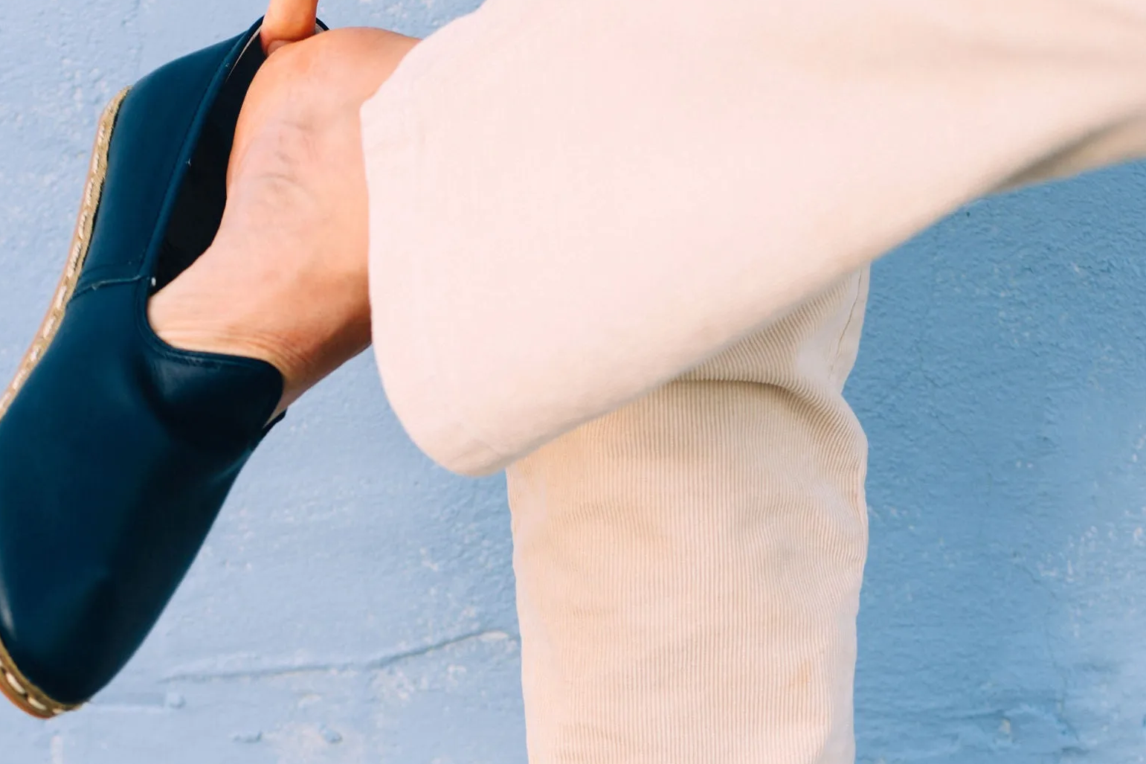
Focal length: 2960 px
Q: Does the navy leather loafer at 115,410 measure less than 20 cm from side to side? Yes or no?
A: yes
Q: The navy leather loafer at 115,410 — how long is it (centimetres)?
A: 22.9 cm
